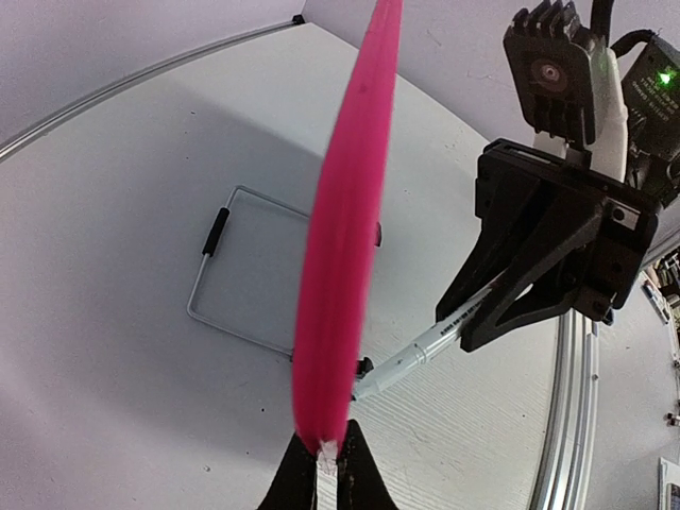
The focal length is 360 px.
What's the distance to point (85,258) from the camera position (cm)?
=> 27.6 centimeters
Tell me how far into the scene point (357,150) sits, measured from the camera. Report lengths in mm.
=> 66 millimeters
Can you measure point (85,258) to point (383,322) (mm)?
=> 296 millimeters
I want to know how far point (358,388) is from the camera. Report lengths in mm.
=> 116 millimeters
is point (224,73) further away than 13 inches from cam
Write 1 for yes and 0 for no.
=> 1
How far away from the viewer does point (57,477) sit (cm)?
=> 17.6 centimeters
